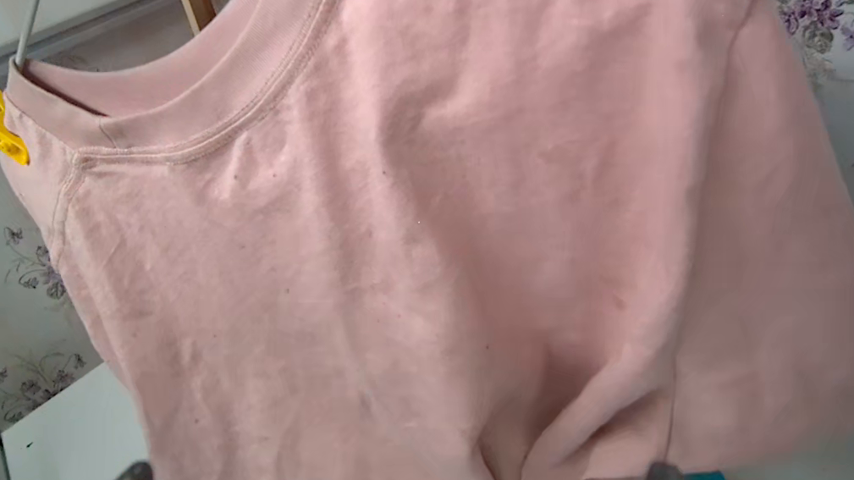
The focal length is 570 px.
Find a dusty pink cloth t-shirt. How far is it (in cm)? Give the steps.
Position in the image: (456, 242)
Edges: (140, 411), (807, 87)
Apparent span = sqrt((807 - 140)^2 + (411 - 87)^2) = 742 px
Physical span: about 32.3 cm
Depth = focal length * physical span / apparent span = 570 * 32.3 / 742 = 24.8 cm
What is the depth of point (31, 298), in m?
0.77
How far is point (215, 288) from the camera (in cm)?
27.7
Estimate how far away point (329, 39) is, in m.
0.21
